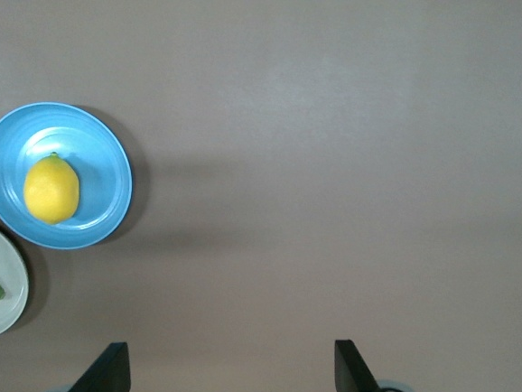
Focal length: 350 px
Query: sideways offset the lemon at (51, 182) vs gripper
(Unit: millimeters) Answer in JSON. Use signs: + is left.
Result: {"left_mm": 241}
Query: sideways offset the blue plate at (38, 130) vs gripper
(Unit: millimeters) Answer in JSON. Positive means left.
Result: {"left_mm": 278}
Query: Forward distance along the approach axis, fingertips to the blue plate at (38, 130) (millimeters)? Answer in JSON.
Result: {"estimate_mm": 323}
